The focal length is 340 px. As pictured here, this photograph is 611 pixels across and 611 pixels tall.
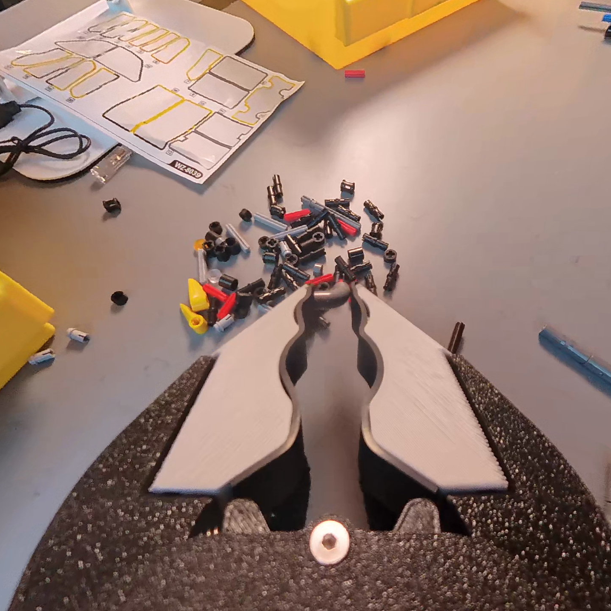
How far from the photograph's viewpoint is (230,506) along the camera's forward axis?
6.0 centimetres

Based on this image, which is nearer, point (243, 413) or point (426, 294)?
point (243, 413)

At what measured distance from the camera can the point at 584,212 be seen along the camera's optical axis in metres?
0.20

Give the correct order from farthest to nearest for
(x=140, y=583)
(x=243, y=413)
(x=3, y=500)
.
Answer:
1. (x=3, y=500)
2. (x=243, y=413)
3. (x=140, y=583)

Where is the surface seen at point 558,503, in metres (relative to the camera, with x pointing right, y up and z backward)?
(0.046, -0.036, -0.055)

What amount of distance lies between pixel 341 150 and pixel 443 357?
19.7 cm

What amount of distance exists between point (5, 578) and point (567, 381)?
0.26m

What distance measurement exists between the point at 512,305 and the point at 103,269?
0.768 ft

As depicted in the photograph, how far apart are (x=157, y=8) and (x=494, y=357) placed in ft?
1.38

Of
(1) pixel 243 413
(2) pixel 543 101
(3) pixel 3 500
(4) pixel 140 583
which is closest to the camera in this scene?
(4) pixel 140 583

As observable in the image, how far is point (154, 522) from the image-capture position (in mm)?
59

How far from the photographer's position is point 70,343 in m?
0.20

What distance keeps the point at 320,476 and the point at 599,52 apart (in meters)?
0.39

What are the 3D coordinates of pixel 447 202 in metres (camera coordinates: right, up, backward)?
(0.092, 0.064, -0.213)

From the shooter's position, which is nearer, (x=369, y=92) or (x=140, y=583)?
(x=140, y=583)

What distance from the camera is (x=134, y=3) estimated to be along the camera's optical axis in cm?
35.7

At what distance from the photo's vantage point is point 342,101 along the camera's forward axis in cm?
27.0

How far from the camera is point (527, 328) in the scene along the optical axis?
16.8cm

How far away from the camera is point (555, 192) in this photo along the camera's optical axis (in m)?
0.21

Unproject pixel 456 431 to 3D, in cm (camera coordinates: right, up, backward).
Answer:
(3.3, -2.8, -7.0)

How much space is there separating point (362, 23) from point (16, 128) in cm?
26.1

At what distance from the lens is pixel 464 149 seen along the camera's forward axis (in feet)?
0.77
